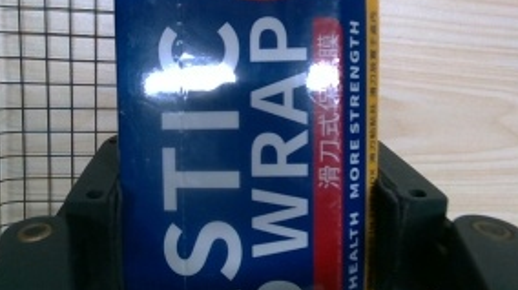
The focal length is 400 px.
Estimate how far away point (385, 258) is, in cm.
7.6
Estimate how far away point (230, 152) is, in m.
0.074
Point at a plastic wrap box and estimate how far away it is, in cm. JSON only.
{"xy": [243, 143], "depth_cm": 7.3}
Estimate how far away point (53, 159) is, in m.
0.218
